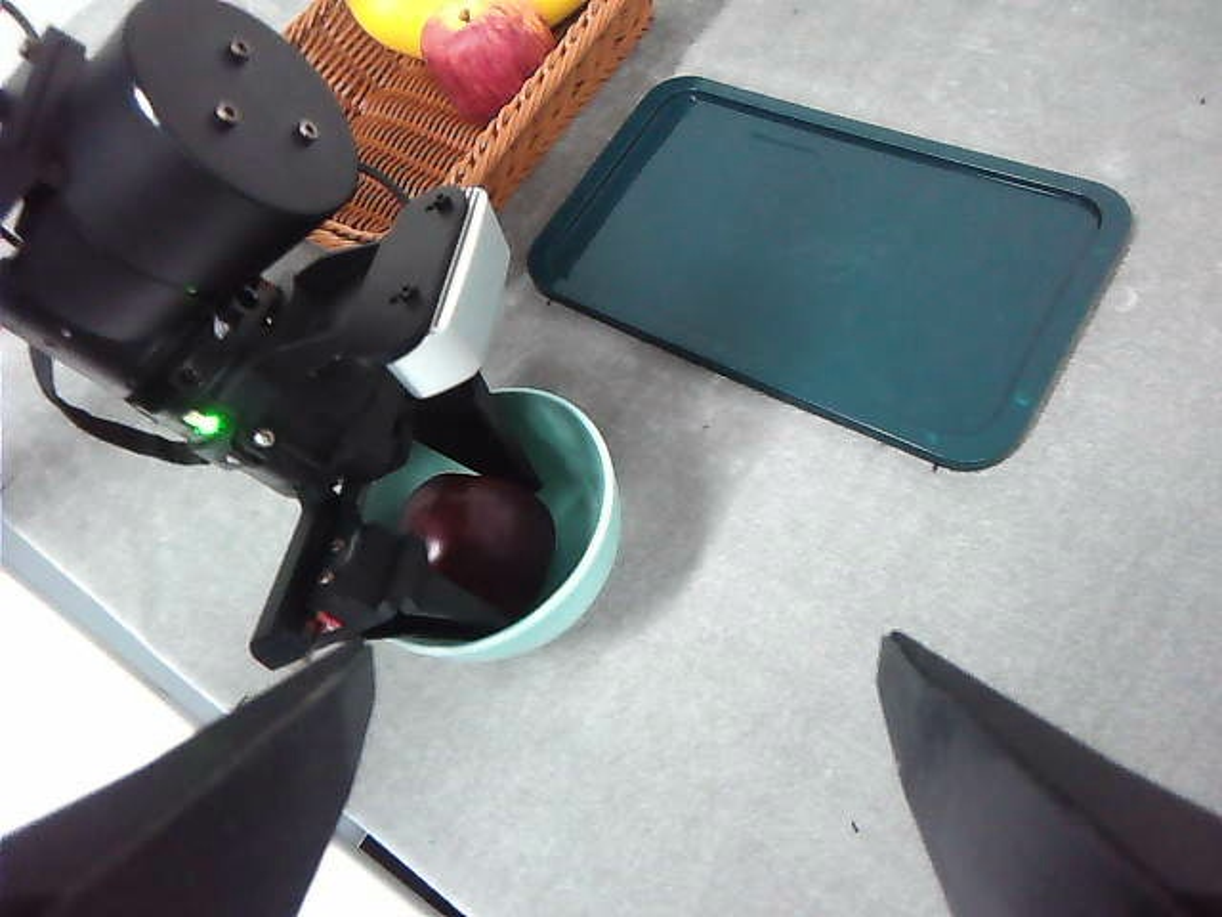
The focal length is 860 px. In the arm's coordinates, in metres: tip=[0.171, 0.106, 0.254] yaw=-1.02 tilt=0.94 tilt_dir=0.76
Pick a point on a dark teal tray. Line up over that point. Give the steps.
Dark teal tray: pixel (841, 258)
Spot straight below the gripper: (793, 852)
Gap right in the picture ≈ 0.049 m
Gap up in the picture ≈ 0.268 m
Picture right, in the arm's axes = (cos(yaw), sin(yaw)) = (cos(-1.02), sin(-1.02)) = (0.523, -0.852)
Picture up, in the arm's axes = (-sin(yaw), cos(yaw)) = (0.852, 0.523)
Move = gap right * picture right + gap up * picture up = 0.049 * (0.523, -0.852) + 0.268 * (0.852, 0.523) = (0.254, 0.098) m
New position = tip + move = (0.171, 0.106) + (0.254, 0.098) = (0.425, 0.204) m
Length of the move = sqrt(0.254^2 + 0.098^2) = 0.272 m
Lined up to begin with (within 0.02 m)? 0.272 >= 0.02, so no
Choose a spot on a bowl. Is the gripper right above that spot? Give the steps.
Bowl: pixel (587, 480)
Spot straight below the gripper: (793, 852)
Gap right in the picture ≈ -0.070 m
Gap up in the picture ≈ 0.142 m
Picture right, in the arm's axes = (cos(yaw), sin(yaw)) = (cos(-1.02), sin(-1.02)) = (0.523, -0.852)
Picture up, in the arm's axes = (-sin(yaw), cos(yaw)) = (0.852, 0.523)
Move = gap right * picture right + gap up * picture up = -0.070 * (0.523, -0.852) + 0.142 * (0.852, 0.523) = (0.084, 0.134) m
New position = tip + move = (0.171, 0.106) + (0.084, 0.134) = (0.255, 0.240) m
Length of the move = sqrt(0.084^2 + 0.134^2) = 0.158 m
Lined up (within 0.02 m)? 0.158 >= 0.02, so no
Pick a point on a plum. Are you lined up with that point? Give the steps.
Plum: pixel (480, 537)
Spot straight below the gripper: (793, 852)
Gap right in the picture ≈ -0.100 m
Gap up in the picture ≈ 0.101 m
Picture right, in the arm's axes = (cos(yaw), sin(yaw)) = (cos(-1.02), sin(-1.02)) = (0.523, -0.852)
Picture up, in the arm's axes = (-sin(yaw), cos(yaw)) = (0.852, 0.523)
Move = gap right * picture right + gap up * picture up = -0.100 * (0.523, -0.852) + 0.101 * (0.852, 0.523) = (0.034, 0.138) m
New position = tip + move = (0.171, 0.106) + (0.034, 0.138) = (0.205, 0.244) m
Length of the move = sqrt(0.034^2 + 0.138^2) = 0.142 m
Lined up (within 0.02 m)? 0.142 >= 0.02, so no
